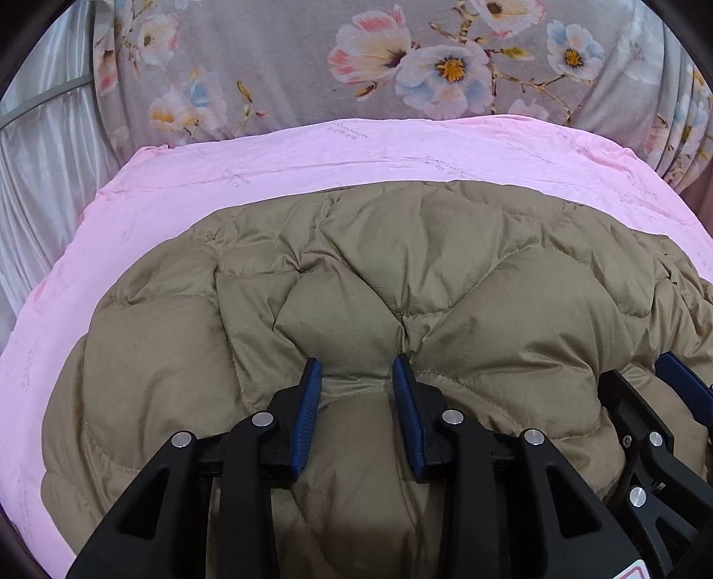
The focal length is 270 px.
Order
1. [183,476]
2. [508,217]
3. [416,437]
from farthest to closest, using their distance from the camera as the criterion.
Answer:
[508,217] > [416,437] > [183,476]

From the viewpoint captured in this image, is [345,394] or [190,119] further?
[190,119]

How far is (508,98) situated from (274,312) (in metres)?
0.672

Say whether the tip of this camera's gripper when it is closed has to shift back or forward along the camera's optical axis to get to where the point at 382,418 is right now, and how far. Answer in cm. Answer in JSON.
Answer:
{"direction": "back", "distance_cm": 3.3}

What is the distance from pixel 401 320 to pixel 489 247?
0.178 feet

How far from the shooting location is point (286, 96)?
49.1cm

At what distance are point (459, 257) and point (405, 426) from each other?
77 millimetres

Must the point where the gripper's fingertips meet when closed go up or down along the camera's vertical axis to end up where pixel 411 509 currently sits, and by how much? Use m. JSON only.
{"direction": "down", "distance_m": 0.029}

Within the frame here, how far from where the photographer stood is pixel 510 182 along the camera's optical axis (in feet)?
1.018

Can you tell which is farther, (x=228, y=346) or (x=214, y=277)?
(x=214, y=277)

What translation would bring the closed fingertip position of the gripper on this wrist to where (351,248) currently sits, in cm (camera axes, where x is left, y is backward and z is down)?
(0.3, -0.7, -6.0)

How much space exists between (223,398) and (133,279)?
103mm

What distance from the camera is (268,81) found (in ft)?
1.492

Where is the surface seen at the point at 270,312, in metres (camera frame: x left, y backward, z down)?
(0.040, -0.123, 0.006)

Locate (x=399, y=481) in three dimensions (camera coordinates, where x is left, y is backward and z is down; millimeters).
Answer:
(-13, -72, 57)

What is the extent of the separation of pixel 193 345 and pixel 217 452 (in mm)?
53

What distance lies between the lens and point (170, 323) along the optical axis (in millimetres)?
105

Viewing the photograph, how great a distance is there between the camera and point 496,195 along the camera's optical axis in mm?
140

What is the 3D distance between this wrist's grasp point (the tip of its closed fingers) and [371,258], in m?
0.055

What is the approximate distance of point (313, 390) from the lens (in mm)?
97

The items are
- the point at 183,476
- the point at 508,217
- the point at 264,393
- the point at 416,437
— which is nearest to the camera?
the point at 183,476

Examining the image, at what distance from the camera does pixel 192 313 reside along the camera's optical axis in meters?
0.111

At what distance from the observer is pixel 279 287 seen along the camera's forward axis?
0.133m

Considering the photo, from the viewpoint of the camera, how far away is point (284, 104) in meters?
0.508

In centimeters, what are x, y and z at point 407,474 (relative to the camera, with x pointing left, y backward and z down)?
(-1.6, -7.3, 5.5)

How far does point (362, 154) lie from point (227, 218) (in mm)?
286

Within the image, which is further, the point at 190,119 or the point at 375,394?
the point at 190,119
